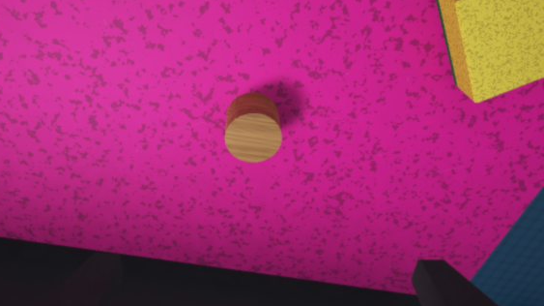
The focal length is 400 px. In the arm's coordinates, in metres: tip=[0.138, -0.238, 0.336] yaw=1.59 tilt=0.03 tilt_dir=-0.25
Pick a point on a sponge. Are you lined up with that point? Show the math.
Sponge: at (495, 27)
Spot straight below the gripper: (250, 13)
Gap right in the image ≈ 0.186 m
Gap up in the image ≈ 0.003 m
Image right, in the arm's axes = (cos(yaw), sin(yaw)) = (cos(1.59), sin(1.59)) = (-0.019, 1.000)
Image up, in the arm's axes = (-sin(yaw), cos(yaw)) = (-1.000, -0.019)
Move = gap right × image right + gap up × image up = 0.186 × (-0.019, 1.000) + 0.003 × (-1.000, -0.019) = (-0.007, 0.186) m
Target = tip + move = (0.138, -0.238) + (-0.007, 0.186) = (0.131, -0.052) m
Distance to move = √((-0.007)² + 0.186²) = 0.186 m
Lined up (within 0.02 m)? 0.186 ≥ 0.02, so no
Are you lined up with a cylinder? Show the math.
Cylinder: at (252, 128)
Spot straight below the gripper: (250, 13)
Gap right in the image ≈ 0.004 m
Gap up in the image ≈ -0.088 m
Image right, in the arm's axes = (cos(yaw), sin(yaw)) = (cos(1.59), sin(1.59)) = (-0.019, 1.000)
Image up, in the arm's axes = (-sin(yaw), cos(yaw)) = (-1.000, -0.019)
Move = gap right × image right + gap up × image up = 0.004 × (-0.019, 1.000) + (-0.088) × (-1.000, -0.019) = (0.088, 0.006) m
Target = tip + move = (0.138, -0.238) + (0.088, 0.006) = (0.226, -0.232) m
Distance to move = √(0.088² + 0.006²) = 0.088 m
Lined up (within 0.02 m)? 0.088 ≥ 0.02, so no
